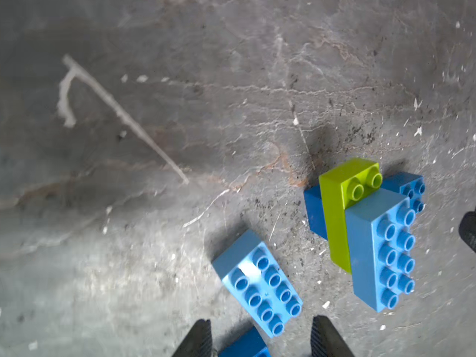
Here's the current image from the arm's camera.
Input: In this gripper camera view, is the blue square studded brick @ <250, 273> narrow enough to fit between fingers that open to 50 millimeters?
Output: yes
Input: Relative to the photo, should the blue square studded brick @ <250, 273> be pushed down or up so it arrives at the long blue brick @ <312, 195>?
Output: up
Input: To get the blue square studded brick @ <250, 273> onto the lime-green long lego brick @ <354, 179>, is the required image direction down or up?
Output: up
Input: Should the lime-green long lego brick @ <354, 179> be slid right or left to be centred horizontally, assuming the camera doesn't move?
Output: left
